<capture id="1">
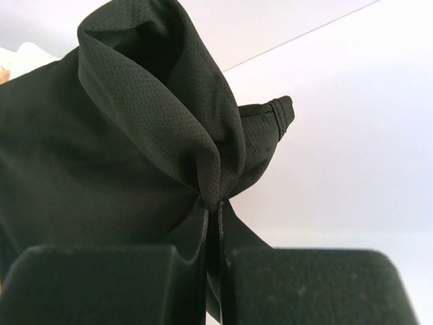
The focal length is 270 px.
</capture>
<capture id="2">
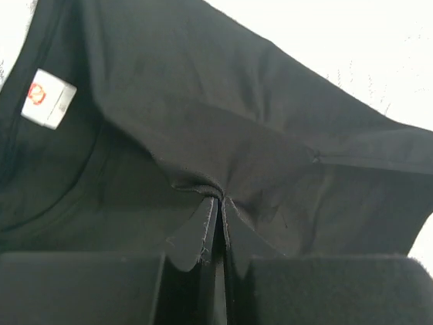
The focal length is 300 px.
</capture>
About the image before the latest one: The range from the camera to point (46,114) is 173 mm.
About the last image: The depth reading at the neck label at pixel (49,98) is 198 mm.
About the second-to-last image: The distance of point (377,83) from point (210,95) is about 244 mm.
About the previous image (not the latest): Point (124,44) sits 115 mm from the camera.
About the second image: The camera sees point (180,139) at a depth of 243 mm.
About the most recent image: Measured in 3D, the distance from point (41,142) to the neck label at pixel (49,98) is 30 mm.
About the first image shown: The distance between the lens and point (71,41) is 307 mm.
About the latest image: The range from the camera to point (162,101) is 233 mm.
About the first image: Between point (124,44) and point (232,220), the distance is 88 mm.
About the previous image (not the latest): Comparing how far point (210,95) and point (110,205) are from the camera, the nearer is point (210,95).
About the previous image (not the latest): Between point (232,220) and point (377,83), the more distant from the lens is point (377,83).
